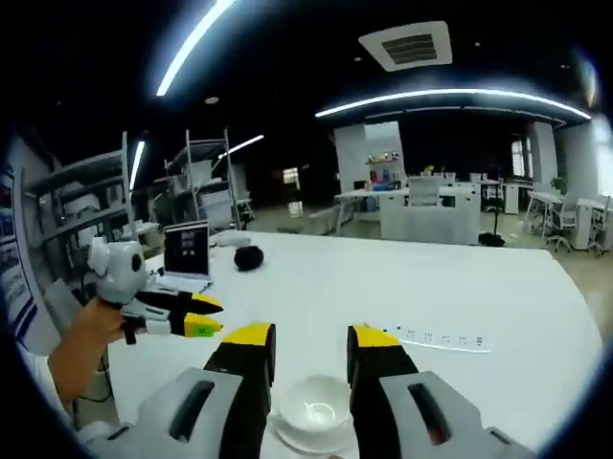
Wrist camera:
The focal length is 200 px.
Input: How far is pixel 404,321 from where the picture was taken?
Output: Approximately 40.7 centimeters
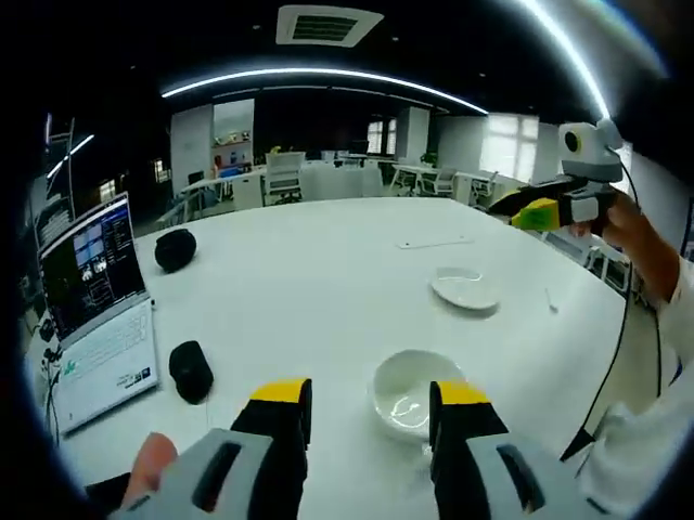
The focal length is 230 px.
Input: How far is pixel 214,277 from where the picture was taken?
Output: Approximately 44.4 centimeters
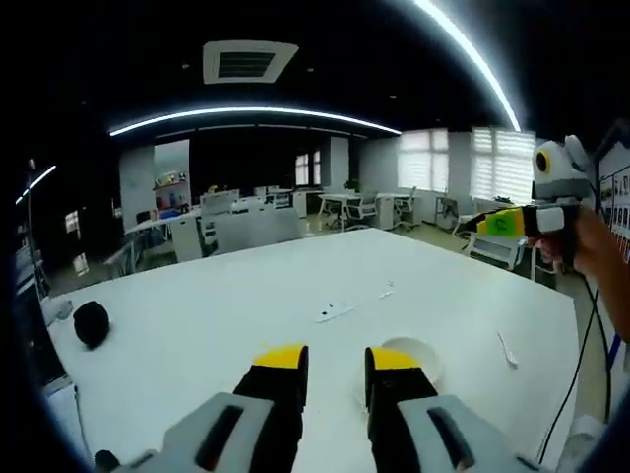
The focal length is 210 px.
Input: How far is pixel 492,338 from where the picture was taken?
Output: Approximately 32.3 centimeters
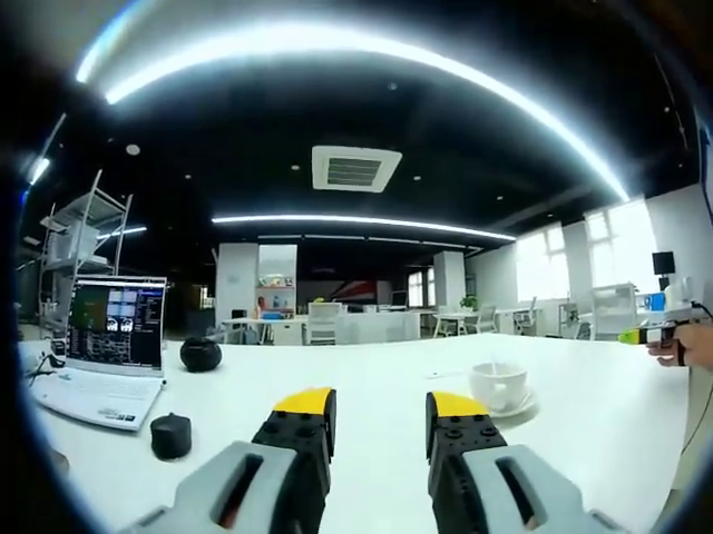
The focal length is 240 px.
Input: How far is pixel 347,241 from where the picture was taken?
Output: Approximately 549.3 centimeters
